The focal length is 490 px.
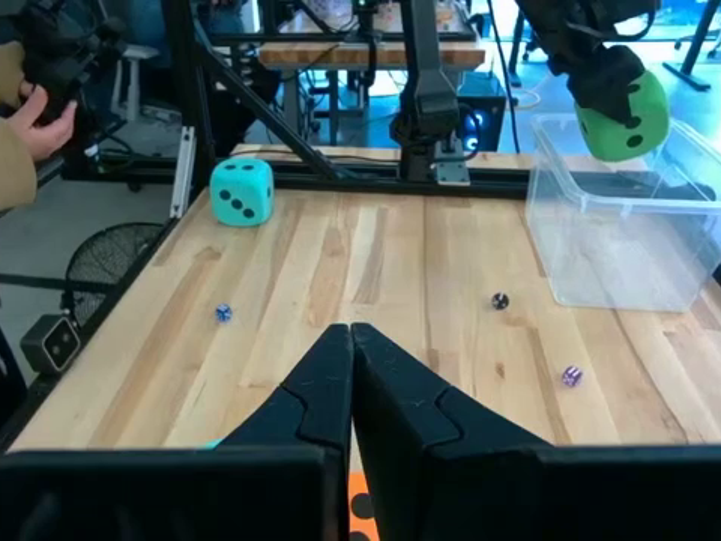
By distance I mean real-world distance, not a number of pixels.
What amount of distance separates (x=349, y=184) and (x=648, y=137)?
429 millimetres

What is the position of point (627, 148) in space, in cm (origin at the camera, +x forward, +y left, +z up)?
(51.1, -26.5, 12.3)

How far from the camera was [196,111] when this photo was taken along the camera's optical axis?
2.461 ft

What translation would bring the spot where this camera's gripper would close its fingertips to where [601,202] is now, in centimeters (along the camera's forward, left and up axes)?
(38.6, -23.3, 8.4)

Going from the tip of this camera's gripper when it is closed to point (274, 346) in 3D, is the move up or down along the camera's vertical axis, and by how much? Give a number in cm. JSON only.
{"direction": "down", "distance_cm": 6.5}

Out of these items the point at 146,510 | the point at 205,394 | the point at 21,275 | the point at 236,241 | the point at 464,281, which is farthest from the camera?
the point at 21,275

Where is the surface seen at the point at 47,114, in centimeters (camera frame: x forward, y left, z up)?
(48.9, 33.7, 16.8)

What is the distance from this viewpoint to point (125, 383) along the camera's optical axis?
0.475 metres

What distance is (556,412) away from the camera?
0.471 m

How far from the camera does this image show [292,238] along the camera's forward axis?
70.1cm

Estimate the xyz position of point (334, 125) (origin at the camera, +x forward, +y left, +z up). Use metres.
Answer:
(2.797, 0.156, 0.835)

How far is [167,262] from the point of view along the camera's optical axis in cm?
64.6

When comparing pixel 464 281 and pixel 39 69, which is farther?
pixel 464 281

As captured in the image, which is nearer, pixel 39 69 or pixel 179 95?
pixel 39 69

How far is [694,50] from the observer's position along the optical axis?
3.896m

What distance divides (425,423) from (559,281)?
55.9 cm

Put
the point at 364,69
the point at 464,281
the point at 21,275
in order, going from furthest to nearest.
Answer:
1. the point at 21,275
2. the point at 364,69
3. the point at 464,281

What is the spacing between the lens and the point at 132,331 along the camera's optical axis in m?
0.535

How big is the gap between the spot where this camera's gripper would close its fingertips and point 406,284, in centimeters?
51.2

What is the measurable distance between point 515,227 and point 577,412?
0.326 m

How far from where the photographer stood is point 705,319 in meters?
0.578

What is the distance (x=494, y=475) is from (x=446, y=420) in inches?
0.80

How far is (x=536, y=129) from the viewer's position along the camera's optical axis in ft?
2.084

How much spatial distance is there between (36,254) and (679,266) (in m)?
2.346

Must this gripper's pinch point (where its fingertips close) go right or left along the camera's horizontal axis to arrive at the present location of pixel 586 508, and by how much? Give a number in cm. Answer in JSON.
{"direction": "right", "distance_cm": 1.7}

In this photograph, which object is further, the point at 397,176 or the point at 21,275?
the point at 21,275

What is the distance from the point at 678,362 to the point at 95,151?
0.927m
